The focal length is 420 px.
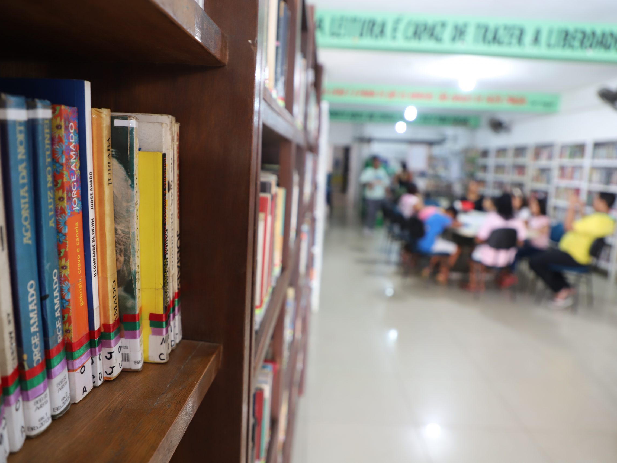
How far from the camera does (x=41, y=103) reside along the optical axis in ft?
1.18

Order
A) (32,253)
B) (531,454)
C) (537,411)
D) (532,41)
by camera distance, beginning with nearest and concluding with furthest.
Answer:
(32,253)
(531,454)
(537,411)
(532,41)

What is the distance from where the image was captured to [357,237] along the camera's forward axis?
912cm

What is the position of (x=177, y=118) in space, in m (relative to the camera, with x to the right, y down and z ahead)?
(-0.17, -0.15, 0.55)

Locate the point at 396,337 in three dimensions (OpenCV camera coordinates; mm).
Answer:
(780, 943, 3741)

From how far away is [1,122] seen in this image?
0.32 metres

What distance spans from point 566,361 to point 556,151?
6.39 metres

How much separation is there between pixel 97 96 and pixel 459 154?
14059 mm

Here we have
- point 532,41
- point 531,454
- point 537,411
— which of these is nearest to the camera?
point 531,454

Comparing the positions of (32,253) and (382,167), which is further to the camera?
(382,167)

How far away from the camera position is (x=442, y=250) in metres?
5.42

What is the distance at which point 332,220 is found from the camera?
11.9 m

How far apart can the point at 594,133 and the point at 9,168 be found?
8.91 metres

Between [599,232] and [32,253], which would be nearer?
[32,253]

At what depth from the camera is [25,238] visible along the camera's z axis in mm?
358

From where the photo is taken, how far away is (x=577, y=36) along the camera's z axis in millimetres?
4440

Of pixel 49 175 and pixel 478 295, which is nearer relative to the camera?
pixel 49 175

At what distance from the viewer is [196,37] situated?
1.38 feet

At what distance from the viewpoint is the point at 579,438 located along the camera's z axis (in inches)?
96.6

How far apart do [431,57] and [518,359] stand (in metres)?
4.52

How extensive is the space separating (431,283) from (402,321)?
1621 mm

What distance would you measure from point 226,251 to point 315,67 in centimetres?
234

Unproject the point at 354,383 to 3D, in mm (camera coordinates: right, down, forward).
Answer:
(324, 1062, 2931)
